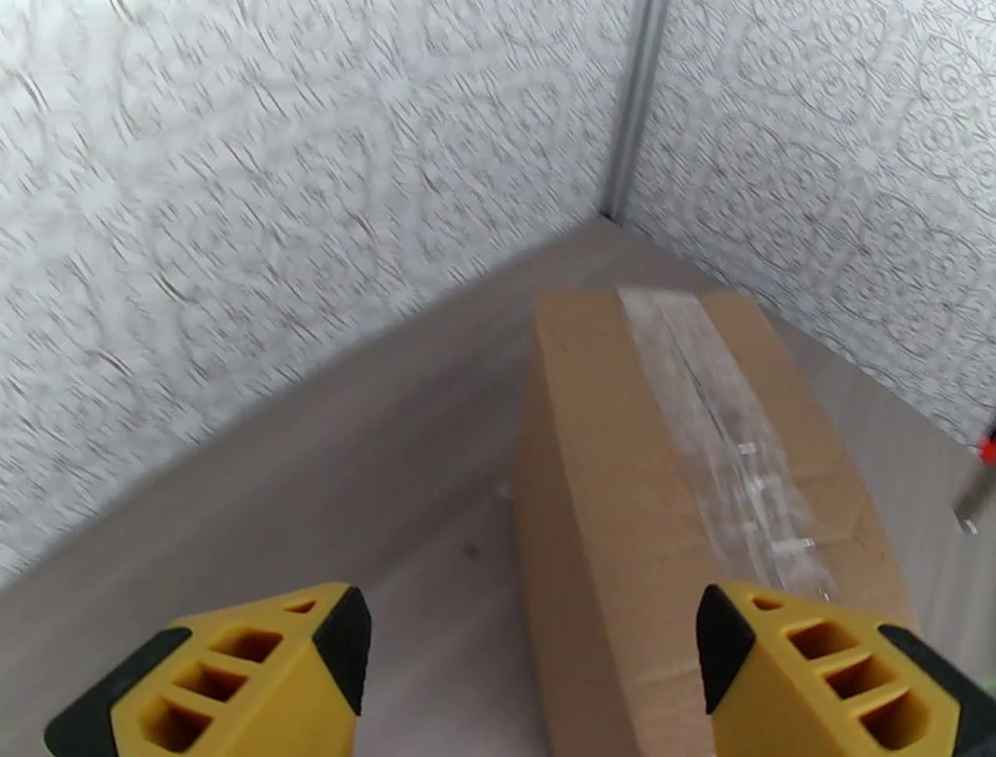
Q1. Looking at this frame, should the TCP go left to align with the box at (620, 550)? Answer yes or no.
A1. no

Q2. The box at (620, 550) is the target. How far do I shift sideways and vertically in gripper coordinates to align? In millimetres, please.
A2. right by 33 mm; down by 56 mm

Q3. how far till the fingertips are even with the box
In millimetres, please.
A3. 67 mm

